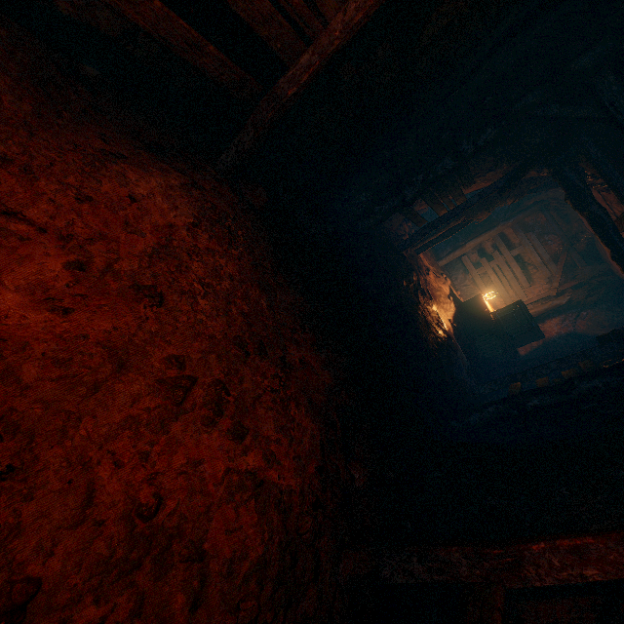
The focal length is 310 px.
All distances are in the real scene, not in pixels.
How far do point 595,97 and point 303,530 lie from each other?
683 cm

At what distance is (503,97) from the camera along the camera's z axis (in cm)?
521

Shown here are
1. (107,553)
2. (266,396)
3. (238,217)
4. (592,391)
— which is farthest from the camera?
(592,391)

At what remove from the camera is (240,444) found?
218cm

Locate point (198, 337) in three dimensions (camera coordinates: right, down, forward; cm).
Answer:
(-89, 20, 243)

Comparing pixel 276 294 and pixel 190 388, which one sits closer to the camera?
pixel 190 388

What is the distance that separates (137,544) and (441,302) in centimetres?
993

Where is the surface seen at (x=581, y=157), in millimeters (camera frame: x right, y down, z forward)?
(5670, -3250, 6562)

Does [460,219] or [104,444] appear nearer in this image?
[104,444]

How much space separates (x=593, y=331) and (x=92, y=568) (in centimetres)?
1441

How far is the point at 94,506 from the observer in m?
1.58

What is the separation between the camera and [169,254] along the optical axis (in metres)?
2.54

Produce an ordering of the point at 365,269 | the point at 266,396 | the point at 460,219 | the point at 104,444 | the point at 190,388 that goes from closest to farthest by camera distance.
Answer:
the point at 104,444 < the point at 190,388 < the point at 266,396 < the point at 365,269 < the point at 460,219

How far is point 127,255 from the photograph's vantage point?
2.32m

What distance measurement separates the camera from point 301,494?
7.86 feet

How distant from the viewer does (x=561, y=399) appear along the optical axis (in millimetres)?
4613

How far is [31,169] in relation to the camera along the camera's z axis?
2102 mm

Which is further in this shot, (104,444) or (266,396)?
(266,396)

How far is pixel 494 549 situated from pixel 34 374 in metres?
2.92

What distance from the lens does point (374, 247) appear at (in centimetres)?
709

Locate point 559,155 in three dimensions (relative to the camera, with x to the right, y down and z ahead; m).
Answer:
(4.74, -3.00, 5.98)

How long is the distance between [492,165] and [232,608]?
893 cm

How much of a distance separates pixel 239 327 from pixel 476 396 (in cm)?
700
